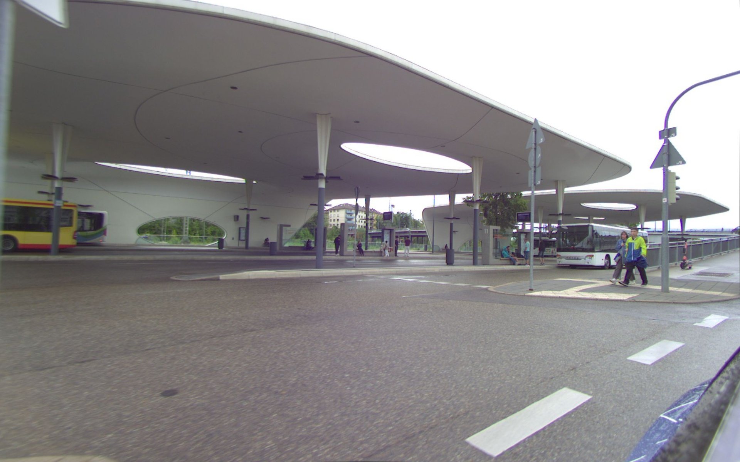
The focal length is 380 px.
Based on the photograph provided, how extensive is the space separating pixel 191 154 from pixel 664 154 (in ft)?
84.4

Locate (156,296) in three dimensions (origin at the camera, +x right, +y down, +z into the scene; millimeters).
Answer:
(-4552, 1474, 8339)

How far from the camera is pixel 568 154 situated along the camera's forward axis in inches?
964

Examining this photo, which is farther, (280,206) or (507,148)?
(280,206)

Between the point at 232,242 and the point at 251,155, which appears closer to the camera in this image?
the point at 251,155

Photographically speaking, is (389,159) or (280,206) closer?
(389,159)

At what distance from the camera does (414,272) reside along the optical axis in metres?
17.3

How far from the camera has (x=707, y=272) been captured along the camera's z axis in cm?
1320

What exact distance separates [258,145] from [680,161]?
1996 centimetres

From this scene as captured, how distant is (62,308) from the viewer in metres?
6.98

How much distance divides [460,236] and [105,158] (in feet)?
192

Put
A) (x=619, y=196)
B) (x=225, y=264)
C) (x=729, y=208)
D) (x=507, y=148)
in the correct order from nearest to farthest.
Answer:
(x=225, y=264) < (x=507, y=148) < (x=619, y=196) < (x=729, y=208)

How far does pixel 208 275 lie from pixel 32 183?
33.5 meters

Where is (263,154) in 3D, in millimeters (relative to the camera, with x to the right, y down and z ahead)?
(-6774, -4628, 25626)

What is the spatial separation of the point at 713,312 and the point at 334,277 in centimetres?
1026

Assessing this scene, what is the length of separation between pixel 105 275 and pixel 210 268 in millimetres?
3888

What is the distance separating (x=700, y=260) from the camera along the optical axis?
703 inches

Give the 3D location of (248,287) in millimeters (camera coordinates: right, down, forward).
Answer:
(-3103, 1554, 10217)

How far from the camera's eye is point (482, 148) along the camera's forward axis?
73.1 ft

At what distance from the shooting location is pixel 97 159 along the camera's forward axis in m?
28.8

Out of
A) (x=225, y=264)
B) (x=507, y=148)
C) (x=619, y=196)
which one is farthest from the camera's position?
(x=619, y=196)

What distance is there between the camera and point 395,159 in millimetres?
31129

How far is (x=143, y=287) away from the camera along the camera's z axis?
9.92 meters
